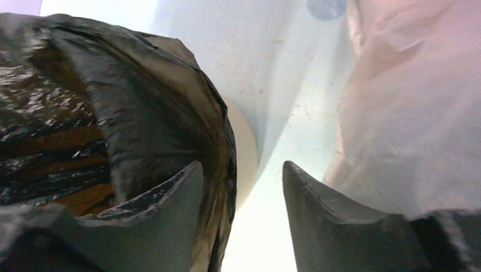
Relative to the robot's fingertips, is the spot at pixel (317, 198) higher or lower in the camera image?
Lower.
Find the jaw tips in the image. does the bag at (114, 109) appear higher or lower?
Higher.
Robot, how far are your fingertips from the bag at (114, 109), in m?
0.075 metres.
